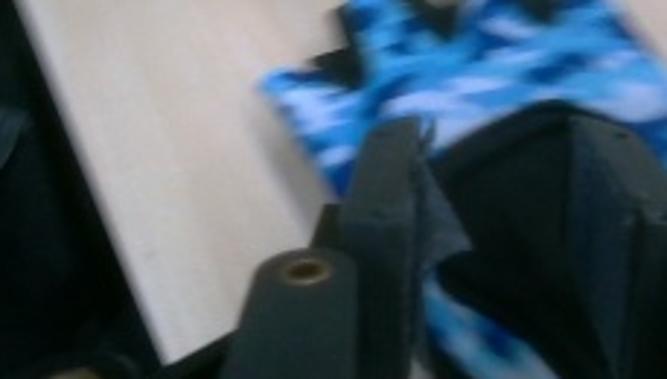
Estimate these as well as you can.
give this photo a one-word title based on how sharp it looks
blurry
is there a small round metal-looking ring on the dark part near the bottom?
yes, there's a brassy ring on it.
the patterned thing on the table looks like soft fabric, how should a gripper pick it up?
pinch a fold and lift
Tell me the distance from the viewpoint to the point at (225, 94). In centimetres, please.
approximately 16.9 cm
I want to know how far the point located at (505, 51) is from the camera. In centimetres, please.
approximately 13.8 cm
